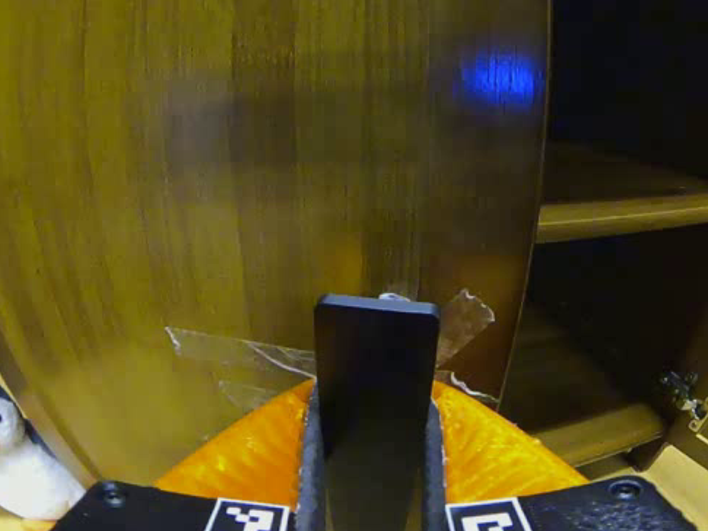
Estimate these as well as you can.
**Question:** Report the point-to-point distance between the surface at (337,442) and the surface at (406,482). Round it.
**Answer:** 3 cm

**Question:** What's the depth to the surface at (337,442)? Round it.
**Answer:** 13 cm

**Question:** How far is the surface at (406,482) from where the picture was taken? Round it.
**Answer:** 13 cm

